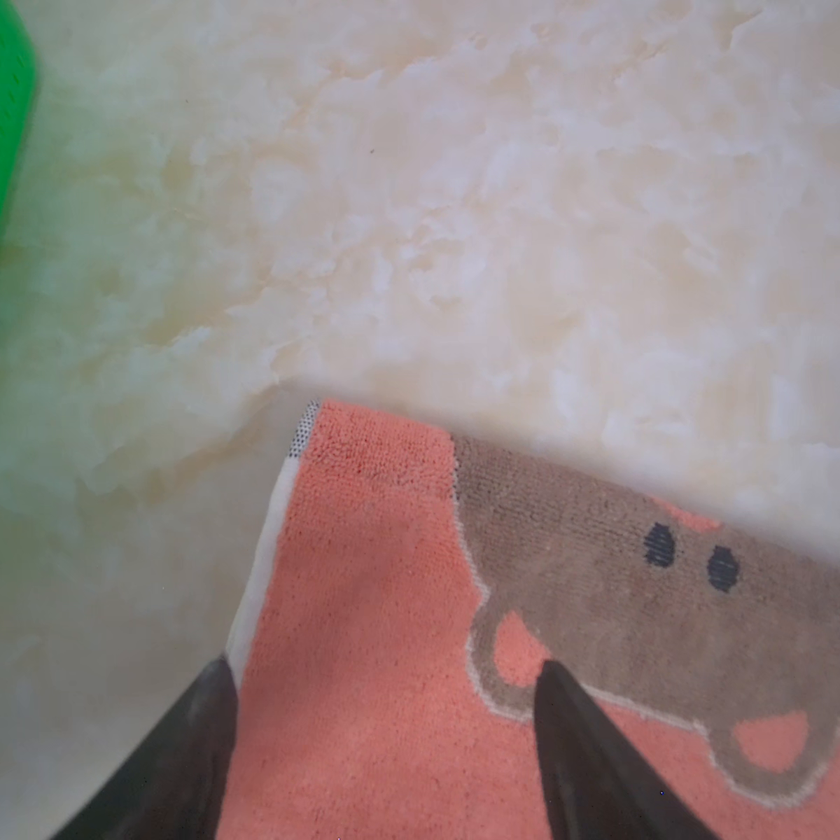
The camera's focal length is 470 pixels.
Placing a thin print of this photo face up on a lightbox and looking down, which side would the orange towel at (824, 710) appear on: left or right?
right
Suppose the orange towel at (824, 710) gets nudged to the right in the picture; would it end up more centred?
no
